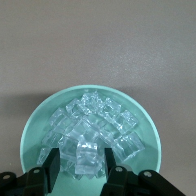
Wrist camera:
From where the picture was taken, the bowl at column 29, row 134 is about 15.5 cm away.
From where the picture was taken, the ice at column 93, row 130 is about 17.7 cm away.
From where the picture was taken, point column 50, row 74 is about 19.7 cm away.
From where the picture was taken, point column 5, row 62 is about 19.6 cm away.
